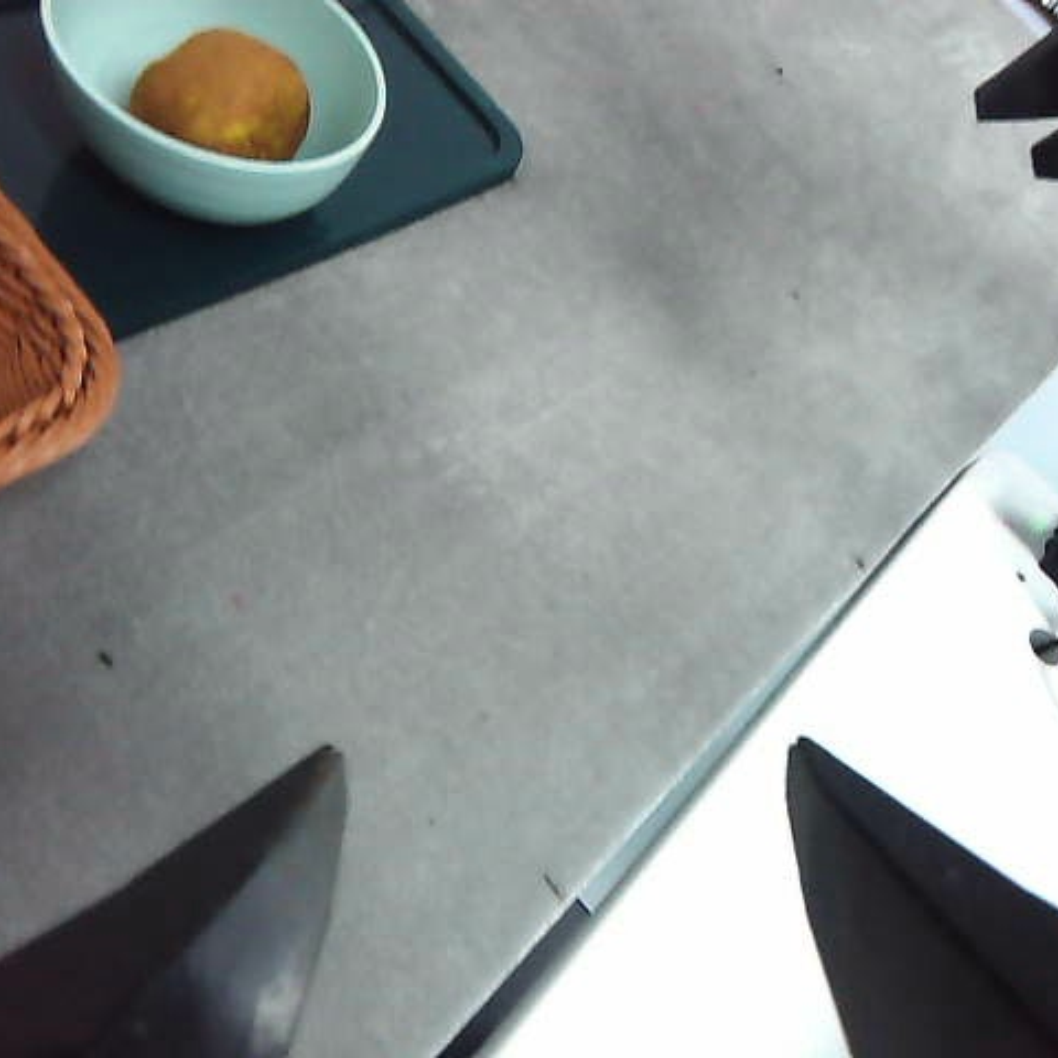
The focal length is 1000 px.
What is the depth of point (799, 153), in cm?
61.7
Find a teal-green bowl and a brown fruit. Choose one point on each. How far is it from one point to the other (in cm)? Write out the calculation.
Teal-green bowl: at (223, 195), depth ≈ 35.9 cm
Brown fruit: at (223, 91), depth ≈ 37.2 cm
Difference across the image ≈ 4.3 cm
Depth difference = 37.2 - 35.9 = 1.3 cm
Total distance = √(difference across the image² + depth difference²) = √(4.3² + 1.3²) = 4.5 cm
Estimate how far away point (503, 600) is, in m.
0.377
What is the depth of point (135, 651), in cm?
31.2
